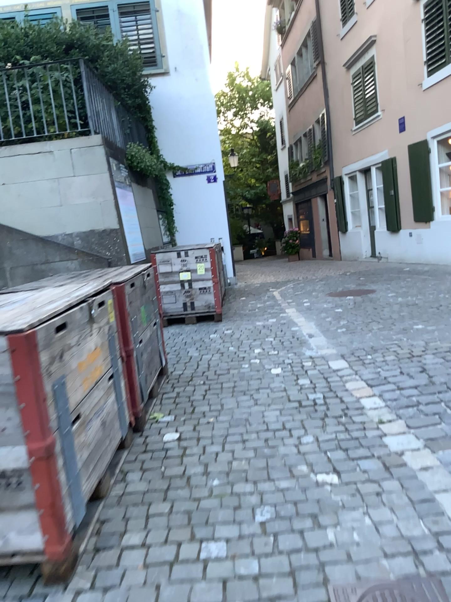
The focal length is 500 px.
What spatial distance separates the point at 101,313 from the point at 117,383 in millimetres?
505

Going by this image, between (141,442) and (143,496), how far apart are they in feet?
2.02

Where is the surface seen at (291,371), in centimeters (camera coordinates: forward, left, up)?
(397, -53, -62)

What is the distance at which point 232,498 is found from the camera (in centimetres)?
225

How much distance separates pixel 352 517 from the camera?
2.01m

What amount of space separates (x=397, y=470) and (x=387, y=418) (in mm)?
581

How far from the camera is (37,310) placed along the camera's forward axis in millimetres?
1954

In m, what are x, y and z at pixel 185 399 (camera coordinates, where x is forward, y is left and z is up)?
(3.58, 0.28, -0.76)

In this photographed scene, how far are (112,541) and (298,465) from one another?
0.95m

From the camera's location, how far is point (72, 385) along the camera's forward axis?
204 centimetres

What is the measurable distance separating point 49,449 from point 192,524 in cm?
73

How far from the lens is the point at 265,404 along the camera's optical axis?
3.34m

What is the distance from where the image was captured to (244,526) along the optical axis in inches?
80.4

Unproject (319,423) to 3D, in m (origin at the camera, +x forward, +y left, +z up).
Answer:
(2.94, -0.56, -0.76)

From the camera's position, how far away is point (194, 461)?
2.65 metres

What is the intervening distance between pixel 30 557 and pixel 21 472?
0.33 m

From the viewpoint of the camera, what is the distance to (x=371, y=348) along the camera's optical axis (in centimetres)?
434

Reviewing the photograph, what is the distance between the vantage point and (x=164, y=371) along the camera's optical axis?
13.9 ft
